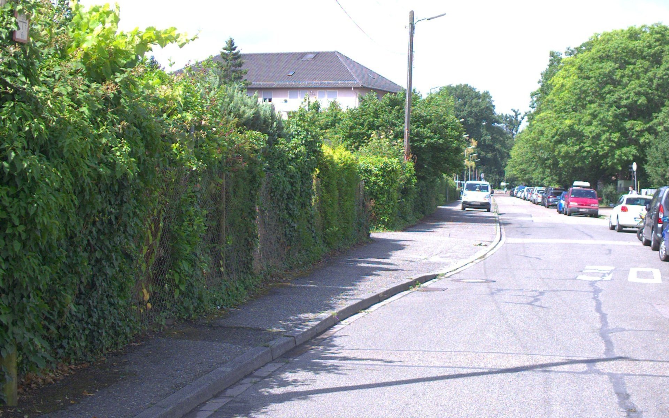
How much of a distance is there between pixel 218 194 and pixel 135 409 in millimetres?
5590

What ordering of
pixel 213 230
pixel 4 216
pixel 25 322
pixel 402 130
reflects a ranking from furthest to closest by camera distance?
pixel 402 130, pixel 213 230, pixel 25 322, pixel 4 216

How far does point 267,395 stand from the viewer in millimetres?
9073

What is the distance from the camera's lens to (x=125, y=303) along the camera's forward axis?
380 inches

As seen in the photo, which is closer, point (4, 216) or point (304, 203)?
point (4, 216)

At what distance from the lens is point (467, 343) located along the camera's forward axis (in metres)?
12.2

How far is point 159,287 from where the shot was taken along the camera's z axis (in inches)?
448

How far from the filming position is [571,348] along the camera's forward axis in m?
11.9

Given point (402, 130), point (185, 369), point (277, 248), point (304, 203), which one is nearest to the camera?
point (185, 369)

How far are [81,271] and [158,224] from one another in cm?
270

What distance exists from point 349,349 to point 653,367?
2898 millimetres

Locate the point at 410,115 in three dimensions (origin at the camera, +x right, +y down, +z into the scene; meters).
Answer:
(3.14, -3.56, 48.01)

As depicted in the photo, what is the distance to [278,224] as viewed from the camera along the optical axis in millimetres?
16684

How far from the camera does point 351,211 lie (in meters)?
25.9

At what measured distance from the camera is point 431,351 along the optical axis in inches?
458

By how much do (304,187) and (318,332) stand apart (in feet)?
21.3

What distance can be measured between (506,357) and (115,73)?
467 centimetres

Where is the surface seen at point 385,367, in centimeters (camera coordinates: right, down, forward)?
(47, 143, 1053)

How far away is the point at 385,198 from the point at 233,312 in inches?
926

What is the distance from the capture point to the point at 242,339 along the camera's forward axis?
11.5 metres

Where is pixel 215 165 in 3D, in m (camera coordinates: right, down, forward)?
(-1.25, -0.41, 12.83)

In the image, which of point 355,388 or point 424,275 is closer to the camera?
point 355,388

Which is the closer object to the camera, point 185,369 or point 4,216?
point 4,216
